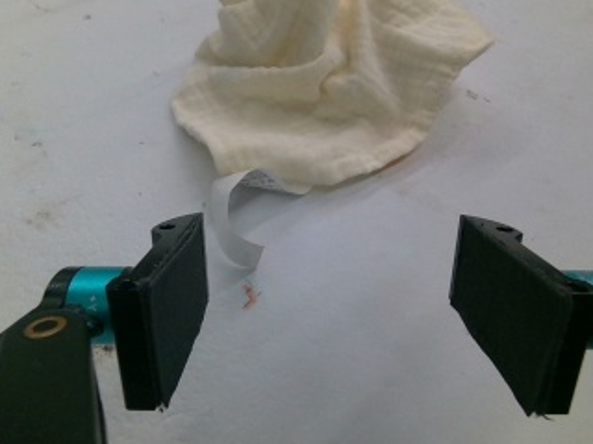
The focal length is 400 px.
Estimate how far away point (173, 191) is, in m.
0.199
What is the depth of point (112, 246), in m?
0.179
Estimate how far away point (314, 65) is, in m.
0.204
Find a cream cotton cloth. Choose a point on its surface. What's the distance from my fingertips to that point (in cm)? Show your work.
Where the fingertips would meet: at (325, 248), depth ~ 11.4 cm
Cream cotton cloth: at (319, 78), depth ~ 20.7 cm
Ahead = object depth - fingertip depth = 20.7 - 11.4 = 9.3 cm
Right of the fingertips ~ 0.5 cm
Down from the fingertips ~ -8.2 cm
Total distance = sqrt(ahead**2 + right**2 + down**2) = sqrt(9.3**2 + 0.5**2 + (-8.2)**2) = 12.4 cm
